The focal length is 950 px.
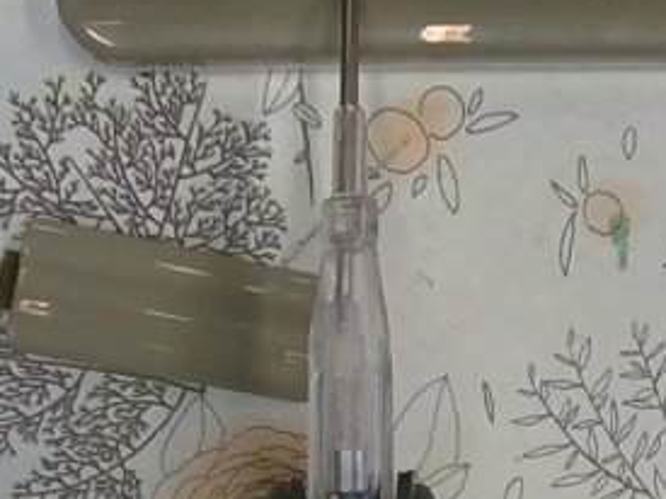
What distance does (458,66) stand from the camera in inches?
7.25

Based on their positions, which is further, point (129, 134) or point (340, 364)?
point (129, 134)

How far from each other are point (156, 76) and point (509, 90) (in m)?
0.066

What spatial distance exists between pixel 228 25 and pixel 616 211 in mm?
80

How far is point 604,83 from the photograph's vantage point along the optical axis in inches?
7.33

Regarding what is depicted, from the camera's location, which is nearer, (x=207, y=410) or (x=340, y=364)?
(x=340, y=364)

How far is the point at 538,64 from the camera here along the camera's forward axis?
18.1cm

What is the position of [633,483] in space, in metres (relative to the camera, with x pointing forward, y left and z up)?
(0.178, -0.058, -0.045)

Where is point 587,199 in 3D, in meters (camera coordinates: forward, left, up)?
(0.184, -0.049, 0.009)

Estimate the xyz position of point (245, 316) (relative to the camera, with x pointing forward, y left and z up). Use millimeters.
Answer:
(174, 16, -12)

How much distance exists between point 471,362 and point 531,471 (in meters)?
0.024

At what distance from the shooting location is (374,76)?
0.184 metres

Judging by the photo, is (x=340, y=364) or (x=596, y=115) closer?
(x=340, y=364)

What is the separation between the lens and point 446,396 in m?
0.178

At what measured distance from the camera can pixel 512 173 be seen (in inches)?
7.22

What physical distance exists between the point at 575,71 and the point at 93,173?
93 mm

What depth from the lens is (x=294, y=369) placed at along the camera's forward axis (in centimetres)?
17.4

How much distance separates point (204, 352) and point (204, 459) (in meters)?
0.021

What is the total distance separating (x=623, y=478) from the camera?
0.178 metres

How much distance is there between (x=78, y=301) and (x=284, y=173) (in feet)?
0.145

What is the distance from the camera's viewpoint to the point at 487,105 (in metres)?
0.185
